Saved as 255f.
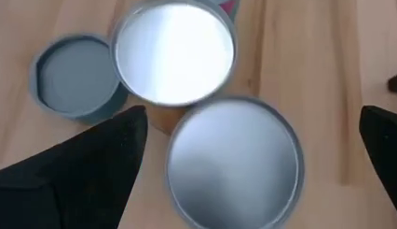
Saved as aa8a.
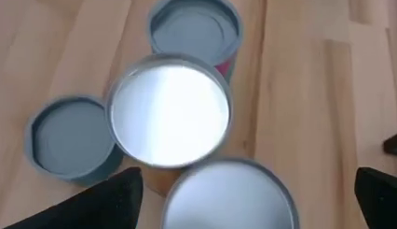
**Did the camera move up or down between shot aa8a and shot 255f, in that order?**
Down

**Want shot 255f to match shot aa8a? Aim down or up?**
Up

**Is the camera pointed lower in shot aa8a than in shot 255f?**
No

